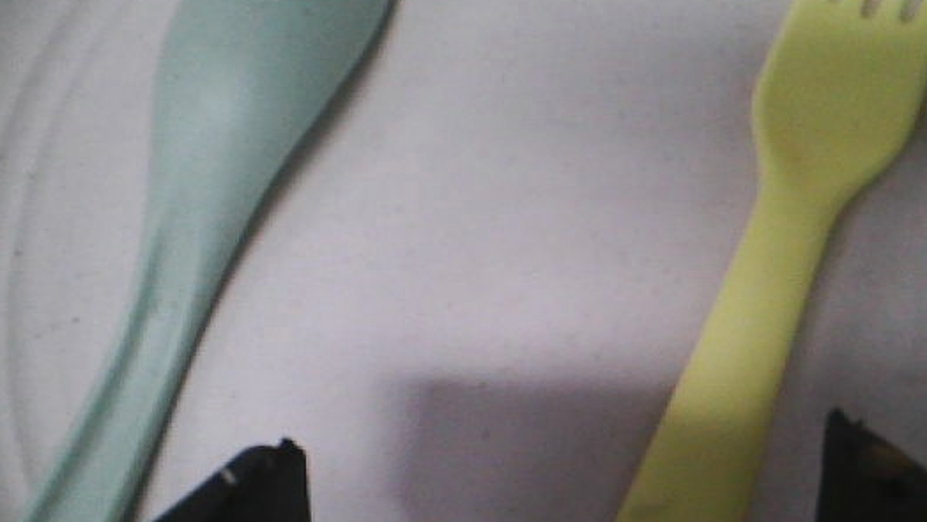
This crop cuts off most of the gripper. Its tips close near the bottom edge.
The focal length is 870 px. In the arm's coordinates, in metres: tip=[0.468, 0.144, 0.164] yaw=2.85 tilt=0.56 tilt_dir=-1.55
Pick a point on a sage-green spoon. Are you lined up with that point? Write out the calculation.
Sage-green spoon: at (213, 161)
Spot straight below the gripper: (599, 484)
Error right in the image ~ -0.062 m
Error up in the image ~ 0.056 m
Image right, in the arm's axes = (cos(yaw), sin(yaw)) = (cos(2.85), sin(2.85)) = (-0.958, 0.287)
Image up, in the arm's axes = (-sin(yaw), cos(yaw)) = (-0.287, -0.958)
Move = error right * image right + error up * image up = -0.062 * (-0.958, 0.287) + 0.056 * (-0.287, -0.958) = (0.043, -0.071) m
Goal = tip + move = (0.468, 0.144) + (0.043, -0.071) = (0.511, 0.073) m
Length of the move = sqrt(0.043**2 + (-0.071)**2) = 0.083 m
Lined up (within 0.02 m)? 0.083 >= 0.02, so no
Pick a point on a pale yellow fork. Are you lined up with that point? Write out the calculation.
Pale yellow fork: at (759, 321)
Spot straight below the gripper: (599, 484)
Error right in the image ~ 0.028 m
Error up in the image ~ 0.026 m
Image right, in the arm's axes = (cos(yaw), sin(yaw)) = (cos(2.85), sin(2.85)) = (-0.958, 0.287)
Image up, in the arm's axes = (-sin(yaw), cos(yaw)) = (-0.287, -0.958)
Move = error right * image right + error up * image up = 0.028 * (-0.958, 0.287) + 0.026 * (-0.287, -0.958) = (-0.034, -0.017) m
Goal = tip + move = (0.468, 0.144) + (-0.034, -0.017) = (0.434, 0.127) m
Length of the move = sqrt((-0.034)**2 + (-0.017)**2) = 0.038 m
Lined up (within 0.02 m)? 0.038 >= 0.02, so no
